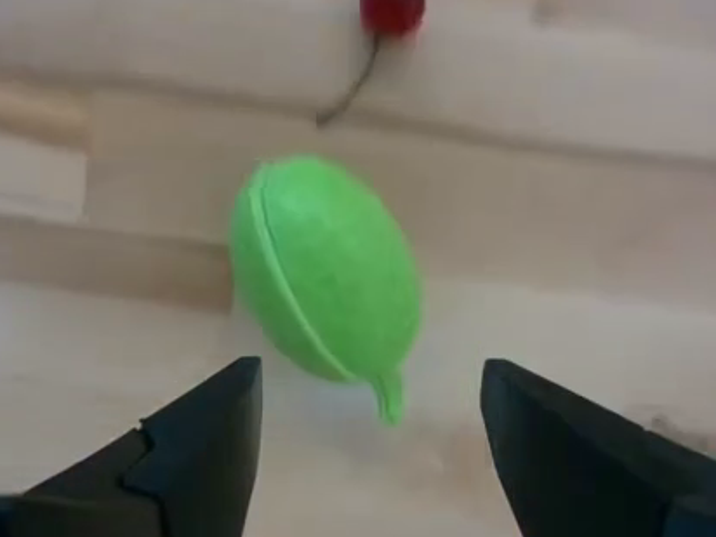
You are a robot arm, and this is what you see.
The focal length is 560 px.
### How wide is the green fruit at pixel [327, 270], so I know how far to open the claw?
about 2.4 inches

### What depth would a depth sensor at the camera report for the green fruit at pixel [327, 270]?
about 5.8 inches

